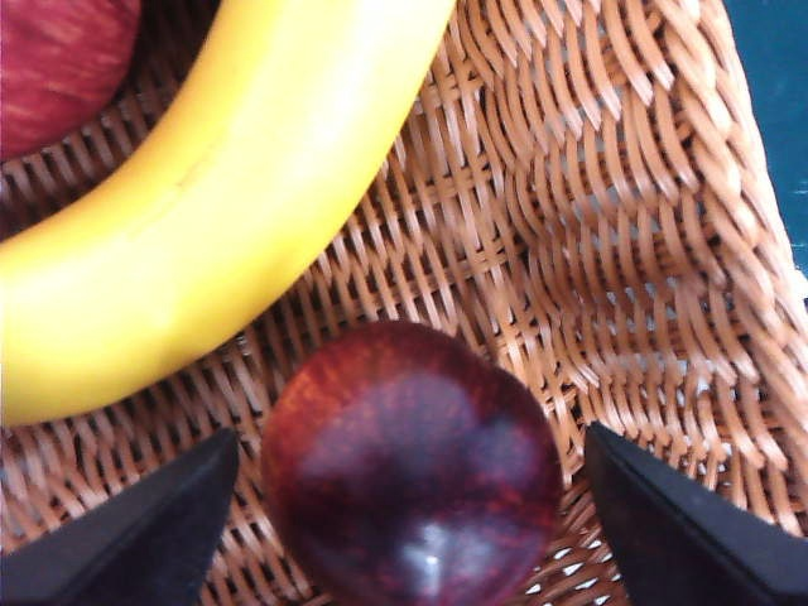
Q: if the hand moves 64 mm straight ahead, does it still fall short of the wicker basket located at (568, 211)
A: No
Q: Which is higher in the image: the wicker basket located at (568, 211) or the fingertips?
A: The wicker basket located at (568, 211)
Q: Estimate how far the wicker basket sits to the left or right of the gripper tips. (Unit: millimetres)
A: right by 37
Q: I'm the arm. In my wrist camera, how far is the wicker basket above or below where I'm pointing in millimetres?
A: up by 43
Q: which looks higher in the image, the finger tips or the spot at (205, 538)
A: The finger tips
